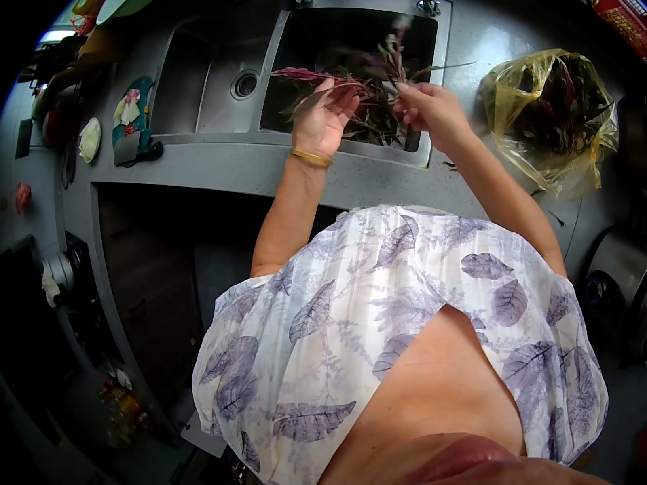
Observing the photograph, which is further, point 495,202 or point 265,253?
point 265,253

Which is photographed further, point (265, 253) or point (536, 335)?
point (265, 253)

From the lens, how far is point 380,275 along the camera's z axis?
7.62 inches

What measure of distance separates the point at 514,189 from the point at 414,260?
18.4 cm

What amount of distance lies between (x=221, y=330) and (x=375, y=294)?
0.14 m

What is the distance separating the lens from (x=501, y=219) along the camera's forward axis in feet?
0.88

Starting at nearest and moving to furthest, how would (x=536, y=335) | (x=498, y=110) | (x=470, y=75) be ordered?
(x=536, y=335) → (x=498, y=110) → (x=470, y=75)

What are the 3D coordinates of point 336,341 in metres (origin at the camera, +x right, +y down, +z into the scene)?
(0.007, 0.067, 0.162)

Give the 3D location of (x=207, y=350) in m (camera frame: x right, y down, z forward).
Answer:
(-0.106, 0.092, 0.191)

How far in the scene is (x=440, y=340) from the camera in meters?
0.15

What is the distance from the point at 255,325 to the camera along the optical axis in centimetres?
19.7

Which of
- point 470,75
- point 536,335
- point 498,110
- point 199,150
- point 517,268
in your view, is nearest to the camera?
point 536,335

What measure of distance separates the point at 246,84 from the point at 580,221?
1.03 m

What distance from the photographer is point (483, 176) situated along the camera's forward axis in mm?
252

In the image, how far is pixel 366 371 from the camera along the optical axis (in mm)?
136

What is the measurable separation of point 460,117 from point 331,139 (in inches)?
6.62

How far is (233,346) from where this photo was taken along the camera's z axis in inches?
7.10

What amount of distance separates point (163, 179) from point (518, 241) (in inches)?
29.14

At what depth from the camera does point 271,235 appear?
13.81 inches

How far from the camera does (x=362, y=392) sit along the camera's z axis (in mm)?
125

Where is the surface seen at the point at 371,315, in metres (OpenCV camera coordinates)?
(0.033, 0.051, 0.165)

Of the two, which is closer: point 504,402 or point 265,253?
point 504,402

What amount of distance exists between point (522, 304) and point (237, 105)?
32.75 inches
